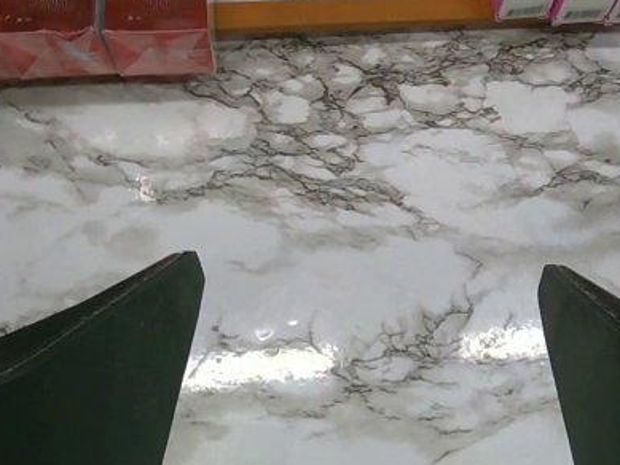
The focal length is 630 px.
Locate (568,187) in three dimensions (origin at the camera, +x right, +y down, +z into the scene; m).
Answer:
(0.166, -0.029, 0.385)

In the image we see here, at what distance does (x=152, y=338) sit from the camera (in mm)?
129

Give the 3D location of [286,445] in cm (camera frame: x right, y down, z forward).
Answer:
(-1.2, 11.2, 34.0)

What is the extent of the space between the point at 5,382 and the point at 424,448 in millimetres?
287

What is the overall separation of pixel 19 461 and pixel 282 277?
0.28m

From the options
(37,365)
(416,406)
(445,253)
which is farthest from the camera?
(445,253)

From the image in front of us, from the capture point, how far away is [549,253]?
370mm

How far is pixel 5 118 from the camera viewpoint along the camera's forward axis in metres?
0.40

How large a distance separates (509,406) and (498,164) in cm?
14.9

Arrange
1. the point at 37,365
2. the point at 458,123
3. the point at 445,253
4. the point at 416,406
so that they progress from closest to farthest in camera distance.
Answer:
the point at 37,365
the point at 416,406
the point at 445,253
the point at 458,123

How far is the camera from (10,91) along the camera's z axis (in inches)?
16.13

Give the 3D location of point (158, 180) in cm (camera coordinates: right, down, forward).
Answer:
(-9.0, -3.2, 38.9)

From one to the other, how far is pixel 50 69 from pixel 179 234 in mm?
119

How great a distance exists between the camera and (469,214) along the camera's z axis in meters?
0.38

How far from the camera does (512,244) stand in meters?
0.37

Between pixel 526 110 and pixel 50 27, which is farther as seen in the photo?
pixel 526 110

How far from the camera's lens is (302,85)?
41.0 centimetres

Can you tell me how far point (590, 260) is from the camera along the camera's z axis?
369 mm

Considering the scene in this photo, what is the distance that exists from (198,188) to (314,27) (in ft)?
0.42

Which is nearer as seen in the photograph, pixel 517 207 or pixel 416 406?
pixel 416 406

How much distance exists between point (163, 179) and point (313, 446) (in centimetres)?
17.9

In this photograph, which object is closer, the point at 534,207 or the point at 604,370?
the point at 604,370

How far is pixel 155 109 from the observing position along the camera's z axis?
0.41 metres
